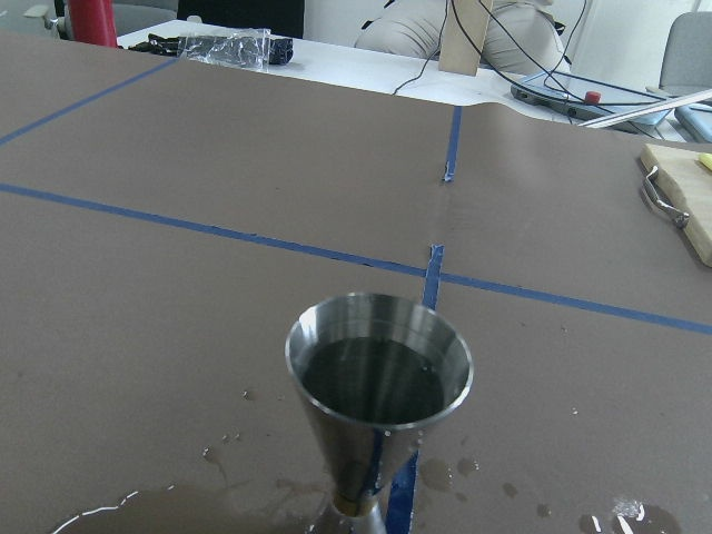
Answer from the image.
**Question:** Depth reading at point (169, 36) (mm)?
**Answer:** 1201 mm

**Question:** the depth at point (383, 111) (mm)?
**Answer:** 637 mm

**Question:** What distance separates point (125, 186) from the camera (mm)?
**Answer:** 426 mm

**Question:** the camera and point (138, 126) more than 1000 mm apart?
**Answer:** no

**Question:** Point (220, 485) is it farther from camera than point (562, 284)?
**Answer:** no

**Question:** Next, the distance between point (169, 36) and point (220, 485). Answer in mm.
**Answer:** 1227 mm

